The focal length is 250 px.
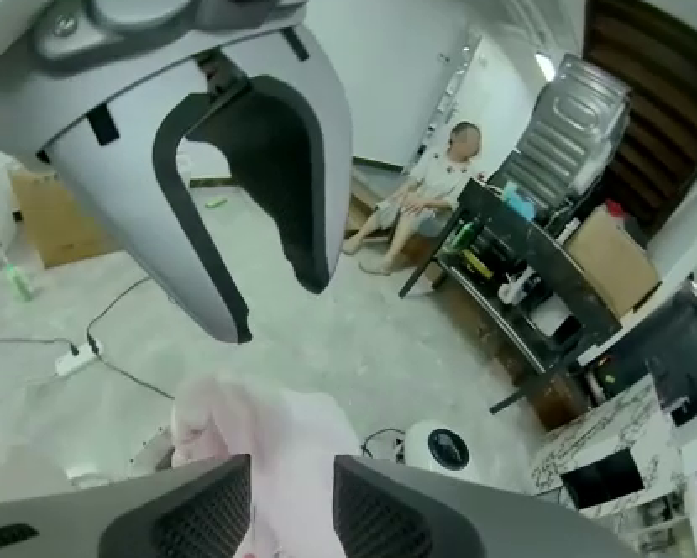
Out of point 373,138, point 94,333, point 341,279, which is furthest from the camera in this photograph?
point 373,138

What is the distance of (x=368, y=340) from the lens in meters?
1.408

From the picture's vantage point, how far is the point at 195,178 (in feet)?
6.108

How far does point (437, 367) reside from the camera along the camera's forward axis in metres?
1.472

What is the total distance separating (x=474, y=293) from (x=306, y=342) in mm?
1040

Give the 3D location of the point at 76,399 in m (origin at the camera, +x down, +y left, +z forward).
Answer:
(0.424, 1.044, 0.544)

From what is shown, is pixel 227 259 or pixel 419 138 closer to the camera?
pixel 227 259

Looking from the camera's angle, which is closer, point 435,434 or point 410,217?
point 435,434

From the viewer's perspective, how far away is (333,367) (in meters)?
1.178

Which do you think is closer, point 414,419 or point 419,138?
point 414,419

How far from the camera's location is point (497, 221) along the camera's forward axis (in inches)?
50.62

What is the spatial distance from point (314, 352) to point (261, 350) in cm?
27.0

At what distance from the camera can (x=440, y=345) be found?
1635 millimetres

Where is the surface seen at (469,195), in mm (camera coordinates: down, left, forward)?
(-458, -658, 1372)

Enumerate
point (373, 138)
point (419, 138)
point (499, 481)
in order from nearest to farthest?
1. point (499, 481)
2. point (373, 138)
3. point (419, 138)

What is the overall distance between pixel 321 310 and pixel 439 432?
87.5 centimetres

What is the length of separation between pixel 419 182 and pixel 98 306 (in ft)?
6.865

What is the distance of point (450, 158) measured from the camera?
65.53 inches

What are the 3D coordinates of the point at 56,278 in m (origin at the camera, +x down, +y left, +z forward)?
(-0.106, 1.602, 0.847)

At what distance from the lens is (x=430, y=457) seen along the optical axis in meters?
0.763

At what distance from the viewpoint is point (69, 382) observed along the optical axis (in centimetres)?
56.8

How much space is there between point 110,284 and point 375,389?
1519mm

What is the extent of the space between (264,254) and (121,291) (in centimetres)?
90.2
